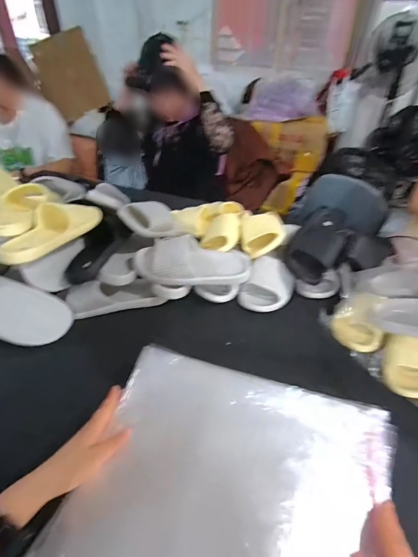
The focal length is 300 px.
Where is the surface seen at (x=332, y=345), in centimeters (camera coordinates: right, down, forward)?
(26.2, 14.3, 64.1)

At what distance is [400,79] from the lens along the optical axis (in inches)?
86.86

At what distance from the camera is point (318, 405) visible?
0.46 meters

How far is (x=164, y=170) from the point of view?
130.5 centimetres

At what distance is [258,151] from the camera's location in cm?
144.1

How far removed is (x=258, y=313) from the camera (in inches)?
27.51

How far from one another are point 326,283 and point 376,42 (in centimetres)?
236.9

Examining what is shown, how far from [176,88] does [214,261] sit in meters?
0.76

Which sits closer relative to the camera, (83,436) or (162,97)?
(83,436)

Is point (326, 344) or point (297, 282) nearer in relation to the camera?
point (326, 344)

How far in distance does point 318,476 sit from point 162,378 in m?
0.26

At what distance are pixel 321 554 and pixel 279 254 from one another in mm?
561

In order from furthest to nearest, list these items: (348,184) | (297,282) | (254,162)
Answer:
(254,162), (348,184), (297,282)

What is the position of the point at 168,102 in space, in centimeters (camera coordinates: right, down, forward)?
(-15.1, -66.1, 113.8)

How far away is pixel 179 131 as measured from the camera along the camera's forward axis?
122.6 centimetres

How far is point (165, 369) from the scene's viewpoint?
482 millimetres

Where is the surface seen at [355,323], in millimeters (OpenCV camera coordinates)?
(298, 91, 614)

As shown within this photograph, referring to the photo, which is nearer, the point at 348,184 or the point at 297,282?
the point at 297,282

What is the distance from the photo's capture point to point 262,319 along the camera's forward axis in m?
0.69

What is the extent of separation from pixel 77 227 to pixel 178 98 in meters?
0.77

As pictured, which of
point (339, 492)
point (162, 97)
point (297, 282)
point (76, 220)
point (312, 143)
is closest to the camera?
point (339, 492)

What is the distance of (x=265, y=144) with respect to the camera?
1431 mm

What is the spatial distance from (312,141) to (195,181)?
1.26 m
